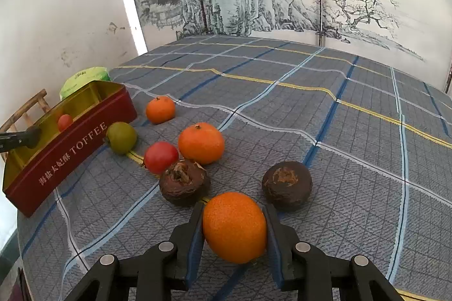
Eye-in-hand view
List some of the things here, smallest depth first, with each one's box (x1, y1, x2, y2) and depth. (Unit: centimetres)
- brown water chestnut: [262, 161, 312, 211]; 13.2 cm
- brown water chestnut: [159, 159, 210, 206]; 14.1 cm
- red cherry tomato: [143, 141, 179, 175]; 16.2 cm
- green jujube fruit: [106, 122, 137, 155]; 19.0 cm
- red cherry tomato: [57, 114, 73, 132]; 25.8 cm
- green plastic package: [60, 67, 111, 100]; 33.6 cm

